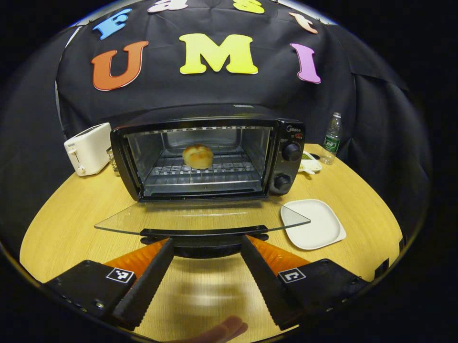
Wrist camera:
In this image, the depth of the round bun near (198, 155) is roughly 12.5 in.
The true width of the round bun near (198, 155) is 2.5 in.
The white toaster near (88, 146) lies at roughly 14.9 in from the camera.
